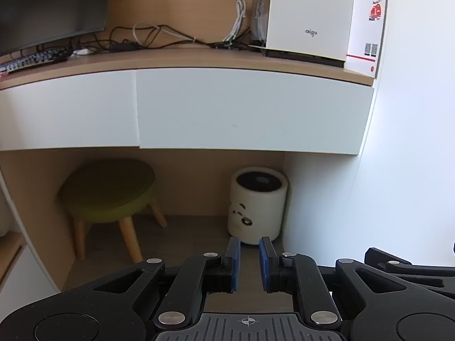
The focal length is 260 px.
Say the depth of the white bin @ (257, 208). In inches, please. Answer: Roughly 44.5 in from the viewpoint.
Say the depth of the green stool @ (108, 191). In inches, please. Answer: Roughly 37.0 in from the viewpoint.
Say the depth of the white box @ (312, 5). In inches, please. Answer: Roughly 19.9 in from the viewpoint.
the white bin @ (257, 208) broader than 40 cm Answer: no
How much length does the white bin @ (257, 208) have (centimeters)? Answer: I make the white bin @ (257, 208) about 38.4 cm.
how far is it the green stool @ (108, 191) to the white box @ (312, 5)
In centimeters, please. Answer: Around 96.4 cm.
